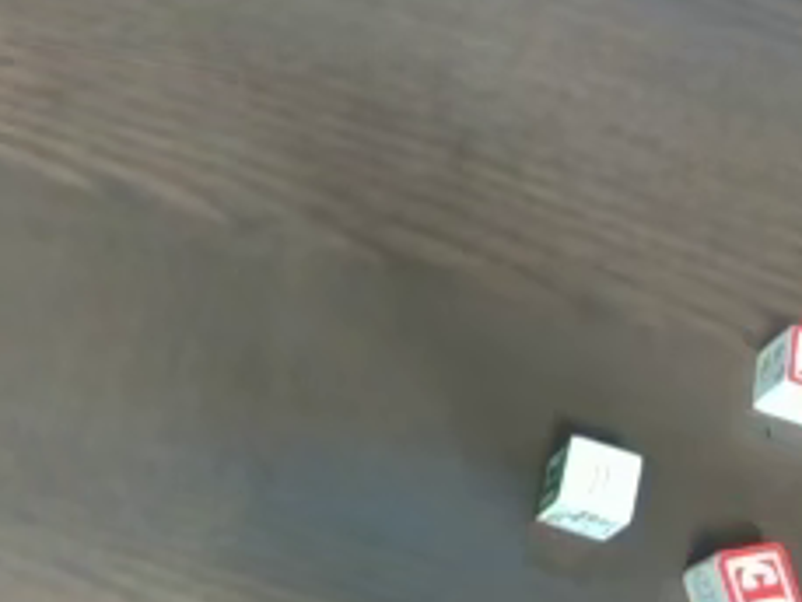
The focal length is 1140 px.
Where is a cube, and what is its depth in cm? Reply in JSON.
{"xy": [593, 484], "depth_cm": 45.3}
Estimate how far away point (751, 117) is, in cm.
56.2
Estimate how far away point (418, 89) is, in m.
0.548
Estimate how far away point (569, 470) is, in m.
0.454
